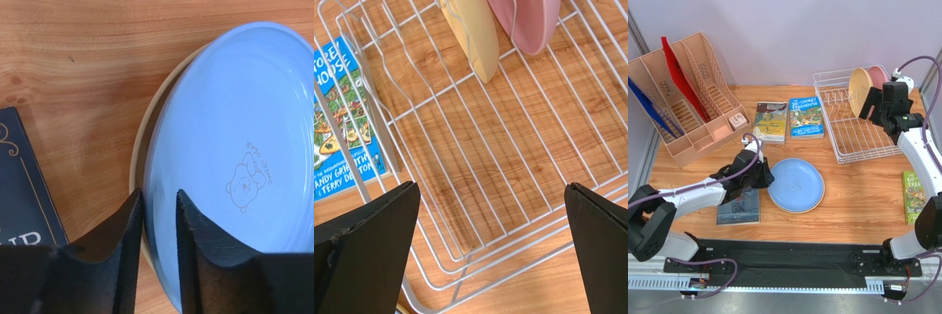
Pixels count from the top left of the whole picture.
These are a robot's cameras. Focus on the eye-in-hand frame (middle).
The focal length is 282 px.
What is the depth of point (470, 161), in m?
0.365
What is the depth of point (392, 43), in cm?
39.3
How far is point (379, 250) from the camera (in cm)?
10.0
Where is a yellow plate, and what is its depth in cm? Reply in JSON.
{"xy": [477, 33], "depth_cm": 22.0}
